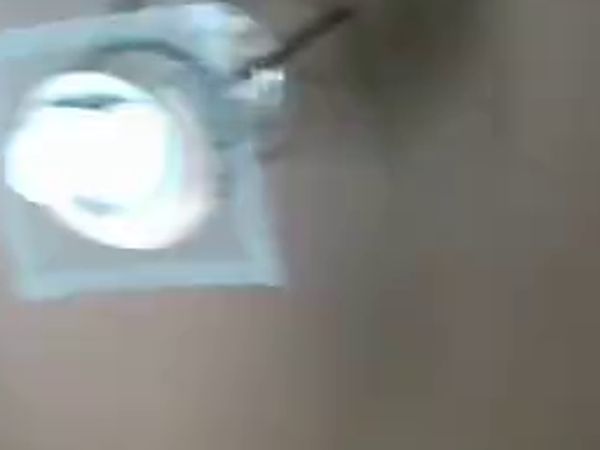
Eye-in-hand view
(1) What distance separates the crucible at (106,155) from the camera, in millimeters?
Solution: 388 millimeters or so.
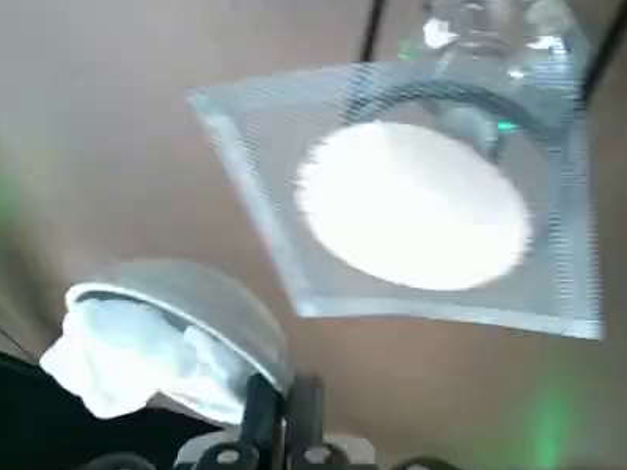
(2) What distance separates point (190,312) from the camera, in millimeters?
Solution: 143 millimeters or so.
